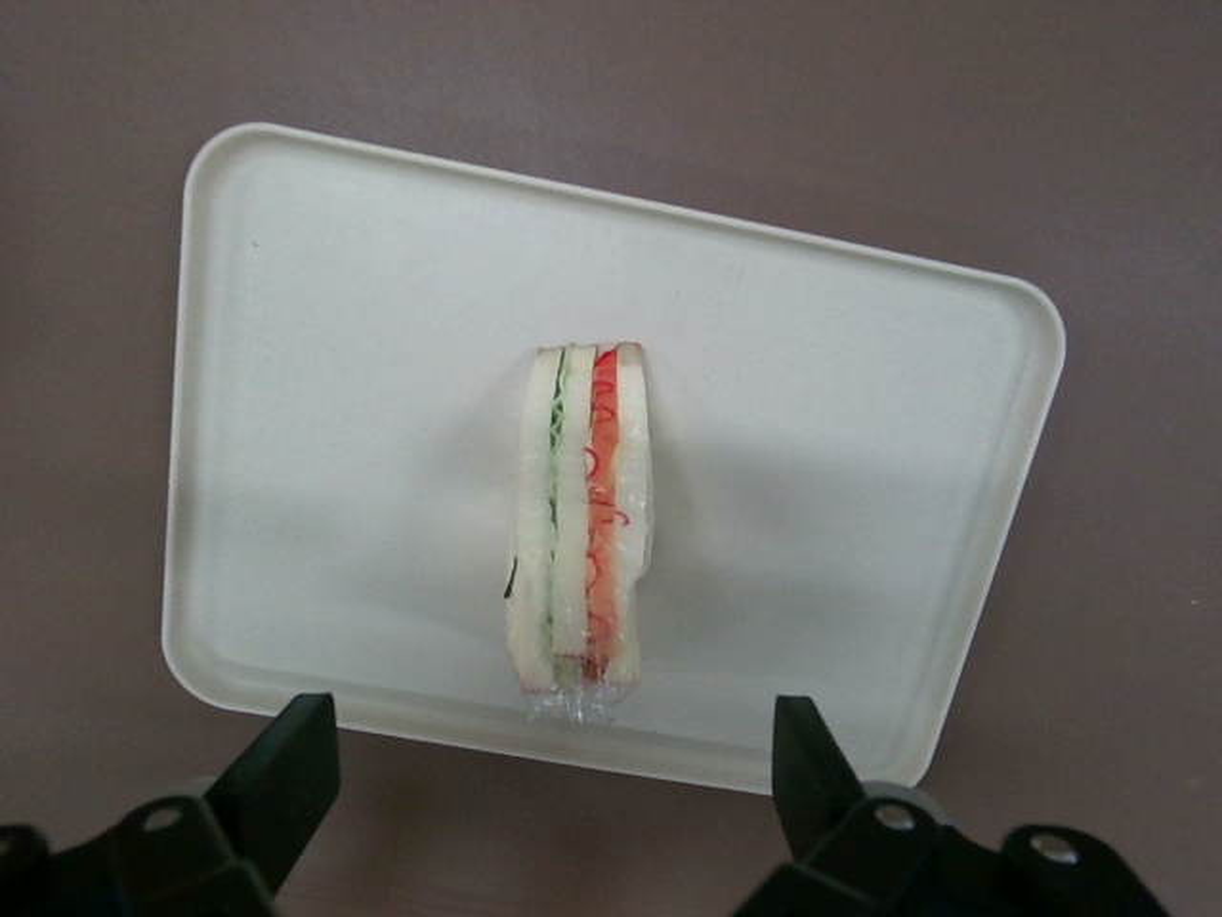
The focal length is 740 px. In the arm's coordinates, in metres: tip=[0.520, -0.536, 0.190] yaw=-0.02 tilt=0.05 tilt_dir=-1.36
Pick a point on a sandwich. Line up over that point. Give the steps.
Sandwich: at (579, 533)
Where the gripper would land: (577, 547)
Offset right in the picture: about 0.001 m
Offset up in the picture: about 0.004 m
Picture right, in the arm's axes = (cos(yaw), sin(yaw)) = (cos(-0.02), sin(-0.02)) = (1.000, -0.020)
Picture up, in the arm's axes = (-sin(yaw), cos(yaw)) = (0.020, 1.000)
Move = offset right * picture right + offset up * picture up = 0.001 * (1.000, -0.020) + 0.004 * (0.020, 1.000) = (0.001, 0.004) m
New position = tip + move = (0.520, -0.536) + (0.001, 0.004) = (0.521, -0.532) m
Length of the move = sqrt(0.001^2 + 0.004^2) = 0.004 m
Already lined up (within 0.02 m)? 0.004 < 0.02, so yes
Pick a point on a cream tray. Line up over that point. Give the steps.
Cream tray: at (346, 381)
Where the gripper would land: (577, 547)
Offset right in the picture: about -0.104 m
Offset up in the picture: about 0.055 m
Picture right, in the arm's axes = (cos(yaw), sin(yaw)) = (cos(-0.02), sin(-0.02)) = (1.000, -0.020)
Picture up, in the arm's axes = (-sin(yaw), cos(yaw)) = (0.020, 1.000)
Move = offset right * picture right + offset up * picture up = -0.104 * (1.000, -0.020) + 0.055 * (0.020, 1.000) = (-0.103, 0.057) m
New position = tip + move = (0.520, -0.536) + (-0.103, 0.057) = (0.417, -0.479) m
Length of the move = sqrt((-0.103)^2 + 0.057^2) = 0.118 m
Already lined up (within 0.02 m)? 0.118 >= 0.02, so no
